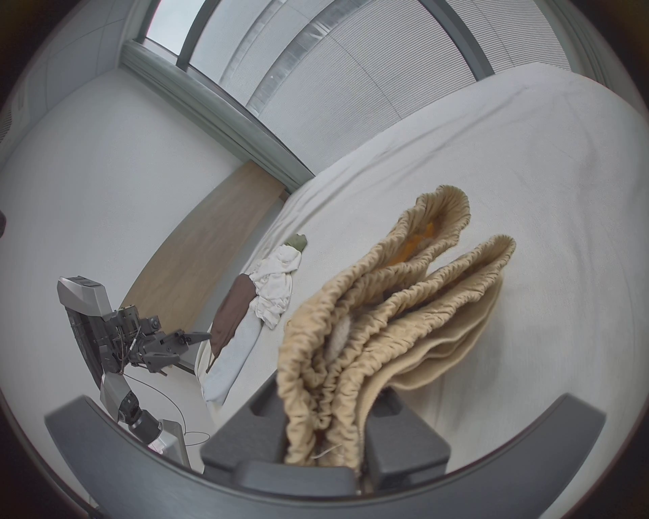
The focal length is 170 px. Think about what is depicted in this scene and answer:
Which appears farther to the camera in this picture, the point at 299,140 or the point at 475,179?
the point at 299,140

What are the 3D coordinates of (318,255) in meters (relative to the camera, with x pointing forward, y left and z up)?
(0.457, 0.011, 0.013)

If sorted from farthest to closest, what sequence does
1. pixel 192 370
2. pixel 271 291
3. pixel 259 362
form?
pixel 192 370 > pixel 271 291 > pixel 259 362

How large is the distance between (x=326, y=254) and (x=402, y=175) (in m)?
0.278

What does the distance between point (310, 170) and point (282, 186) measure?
0.900ft

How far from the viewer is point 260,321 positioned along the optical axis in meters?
0.456

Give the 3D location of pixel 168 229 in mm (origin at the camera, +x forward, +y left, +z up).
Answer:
(832, 933, 190)

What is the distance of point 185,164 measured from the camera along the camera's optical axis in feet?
3.119

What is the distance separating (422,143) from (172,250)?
1236 millimetres

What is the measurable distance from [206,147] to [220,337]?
1.403 meters

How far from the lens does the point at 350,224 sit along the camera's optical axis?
435mm

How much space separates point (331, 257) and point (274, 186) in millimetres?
1202

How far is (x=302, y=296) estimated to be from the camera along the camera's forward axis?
0.401m

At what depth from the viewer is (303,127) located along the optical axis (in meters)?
1.070

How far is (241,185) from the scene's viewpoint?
1.169 m

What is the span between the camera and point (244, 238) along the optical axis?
1101 mm

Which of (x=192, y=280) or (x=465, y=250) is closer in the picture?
(x=465, y=250)

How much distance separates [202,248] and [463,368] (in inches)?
46.18

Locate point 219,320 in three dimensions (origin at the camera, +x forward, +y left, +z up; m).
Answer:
(0.577, 0.387, -0.223)

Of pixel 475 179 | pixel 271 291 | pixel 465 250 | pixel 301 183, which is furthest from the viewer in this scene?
pixel 301 183

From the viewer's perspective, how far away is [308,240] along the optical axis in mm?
569

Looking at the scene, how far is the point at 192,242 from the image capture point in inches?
34.81

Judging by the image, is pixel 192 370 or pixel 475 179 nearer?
pixel 475 179
